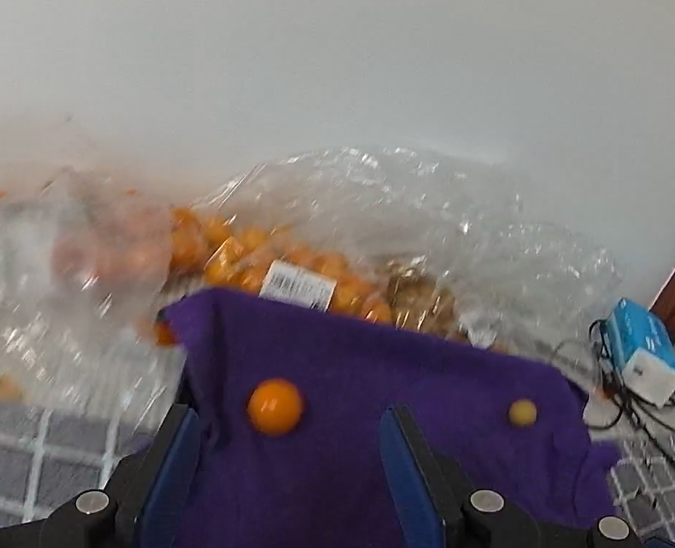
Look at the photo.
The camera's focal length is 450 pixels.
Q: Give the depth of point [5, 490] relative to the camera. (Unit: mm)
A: around 173 mm
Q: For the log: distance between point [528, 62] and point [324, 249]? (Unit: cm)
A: around 28.8 cm
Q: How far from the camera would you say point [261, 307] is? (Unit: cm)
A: around 32.5 cm
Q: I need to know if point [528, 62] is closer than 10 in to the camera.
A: no
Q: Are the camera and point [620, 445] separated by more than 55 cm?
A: no
